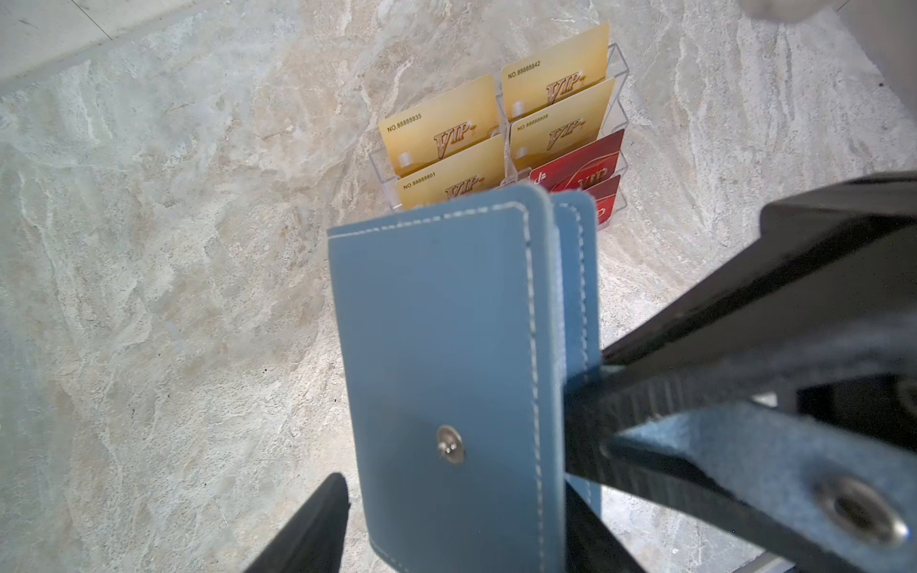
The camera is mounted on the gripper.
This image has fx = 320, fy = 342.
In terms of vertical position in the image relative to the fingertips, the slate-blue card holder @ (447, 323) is further up.
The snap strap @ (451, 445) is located 2 cm from the end effector's fingertips.
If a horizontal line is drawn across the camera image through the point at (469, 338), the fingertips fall below it.
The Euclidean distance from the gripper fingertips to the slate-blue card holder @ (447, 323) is 5 cm.
